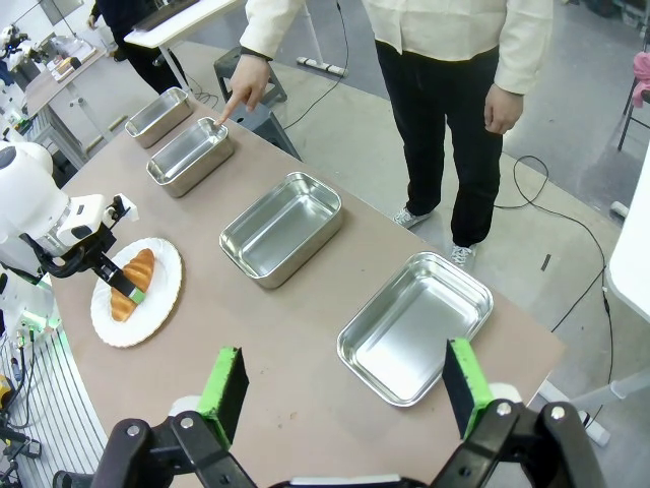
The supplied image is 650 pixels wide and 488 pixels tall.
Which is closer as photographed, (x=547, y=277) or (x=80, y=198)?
(x=80, y=198)

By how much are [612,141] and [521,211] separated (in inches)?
33.07

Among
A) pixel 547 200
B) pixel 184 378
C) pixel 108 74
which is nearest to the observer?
pixel 184 378

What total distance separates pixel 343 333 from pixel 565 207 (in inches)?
58.23

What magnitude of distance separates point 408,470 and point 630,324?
1307 millimetres

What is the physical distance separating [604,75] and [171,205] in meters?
2.74

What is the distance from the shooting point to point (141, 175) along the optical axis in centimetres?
81.6

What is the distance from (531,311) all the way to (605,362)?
37.6 cm

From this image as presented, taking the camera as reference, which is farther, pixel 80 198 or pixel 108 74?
pixel 108 74

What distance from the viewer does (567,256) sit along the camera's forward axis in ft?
4.29

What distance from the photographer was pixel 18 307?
73.5 centimetres

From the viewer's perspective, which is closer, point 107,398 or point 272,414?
point 272,414

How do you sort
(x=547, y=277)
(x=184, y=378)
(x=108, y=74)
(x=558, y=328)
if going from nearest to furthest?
(x=184, y=378)
(x=558, y=328)
(x=547, y=277)
(x=108, y=74)

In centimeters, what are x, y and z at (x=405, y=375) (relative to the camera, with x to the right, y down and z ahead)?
(10.3, 16.0, 44.9)

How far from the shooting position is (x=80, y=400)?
680 mm

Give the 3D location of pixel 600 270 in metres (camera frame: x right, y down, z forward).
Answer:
(1.145, 0.082, 1.228)

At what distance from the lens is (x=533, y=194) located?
1.50 metres

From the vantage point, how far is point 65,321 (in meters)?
0.64

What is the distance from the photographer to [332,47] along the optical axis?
103.97 inches

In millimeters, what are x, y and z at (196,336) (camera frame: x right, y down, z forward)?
(-205, 134, 549)

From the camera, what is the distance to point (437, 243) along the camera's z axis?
150.6 cm

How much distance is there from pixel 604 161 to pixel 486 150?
1129 mm

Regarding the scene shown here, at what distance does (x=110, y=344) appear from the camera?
567mm
